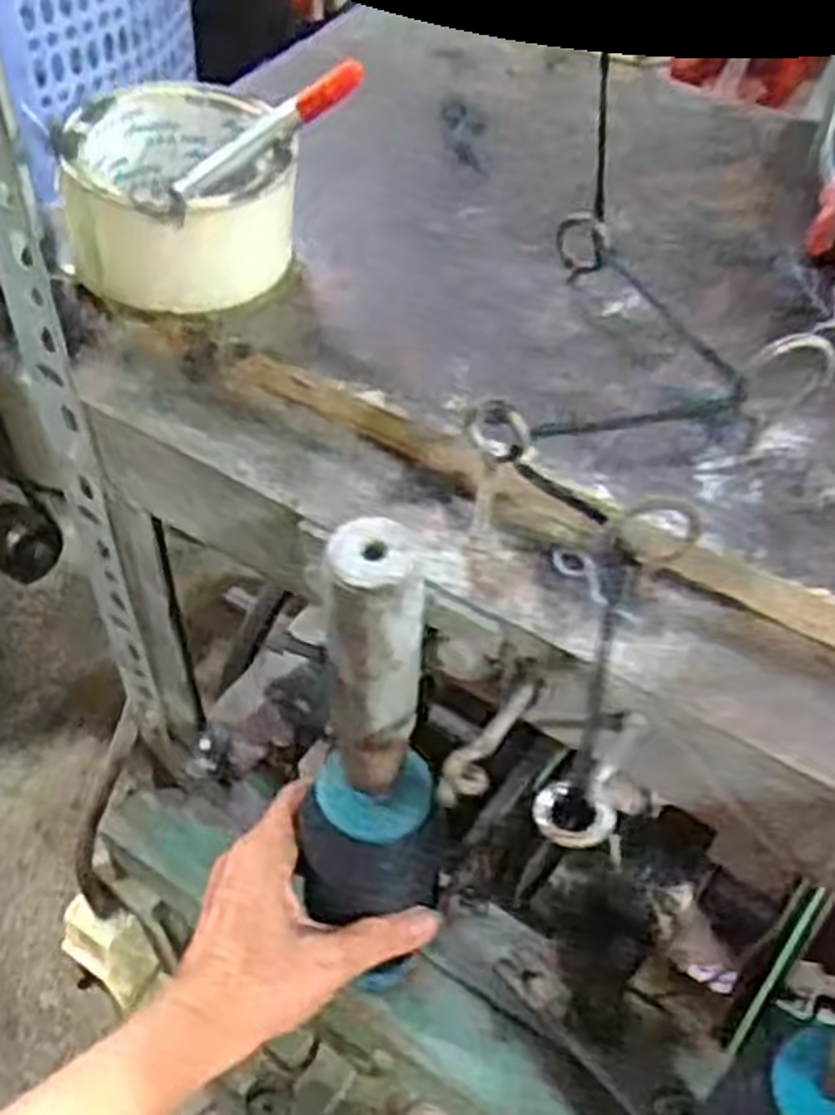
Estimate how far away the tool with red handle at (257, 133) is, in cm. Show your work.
Edges: (173, 196), (363, 66)
Physical size ≈ 8.9 cm
Apparent size = √((363 - 173)² + (196 - 66)²) = 230 px
Focal length ≈ 1090 px
Depth = focal length · physical size / apparent size = 1090 · 8.9 / 230 = 42.2 cm
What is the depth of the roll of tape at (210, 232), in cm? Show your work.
Edges: (58, 198), (295, 198)
Physical size ≈ 9.5 cm
Apparent size = 295 - 58 = 237 px
Depth = focal length · physical size / apparent size = 1090 · 9.5 / 237 = 43.7 cm
